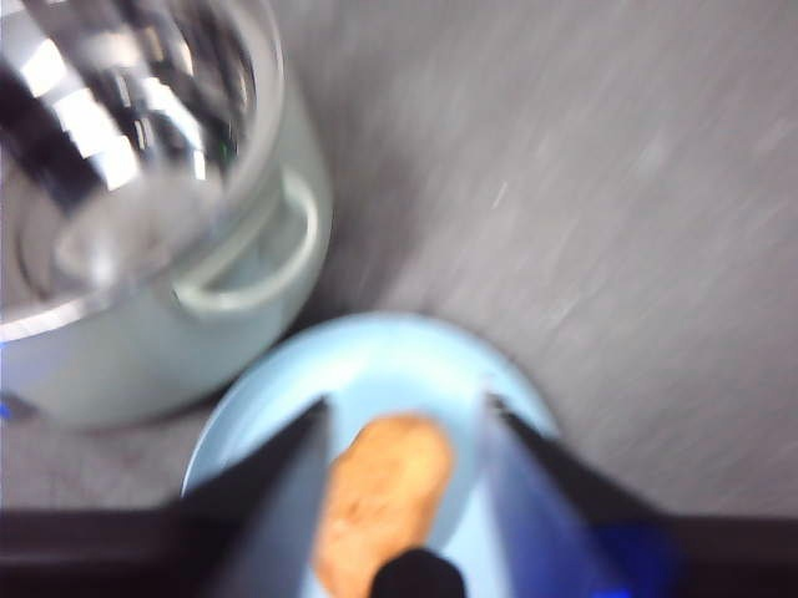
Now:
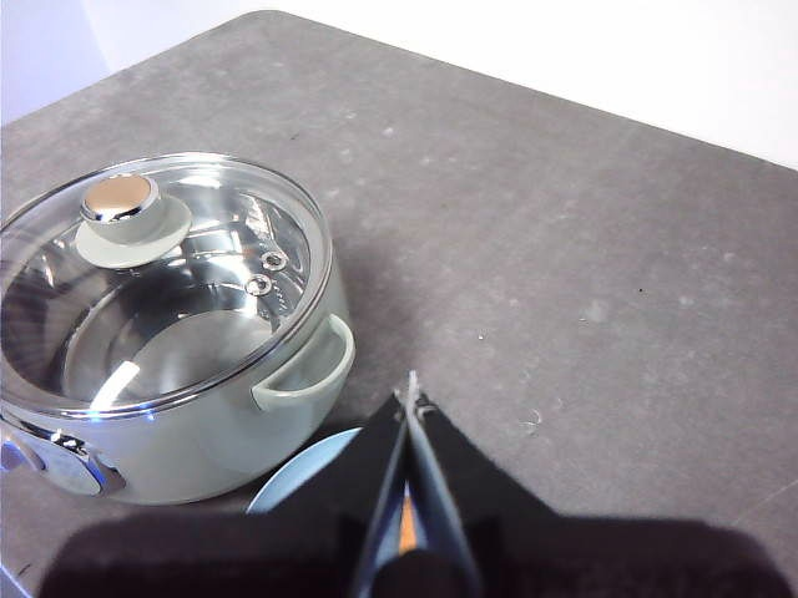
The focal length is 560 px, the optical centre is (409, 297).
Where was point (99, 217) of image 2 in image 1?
out of view
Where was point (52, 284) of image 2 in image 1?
out of view
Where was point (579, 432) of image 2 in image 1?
[623, 318]
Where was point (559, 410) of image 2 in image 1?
[598, 290]
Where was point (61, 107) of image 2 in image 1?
out of view
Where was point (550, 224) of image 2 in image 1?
[596, 33]
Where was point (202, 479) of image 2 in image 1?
[139, 400]
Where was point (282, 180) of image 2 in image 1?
out of view
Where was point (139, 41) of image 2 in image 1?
out of view
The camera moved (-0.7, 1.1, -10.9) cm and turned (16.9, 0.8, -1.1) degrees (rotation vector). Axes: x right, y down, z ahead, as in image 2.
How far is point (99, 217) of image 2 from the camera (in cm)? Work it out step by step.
Same point in image 1: out of view, so can't triangulate
Estimated depth ≈ 31.9 cm
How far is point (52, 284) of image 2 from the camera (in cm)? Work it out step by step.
Same point in image 1: out of view, so can't triangulate
Estimated depth ≈ 41.3 cm
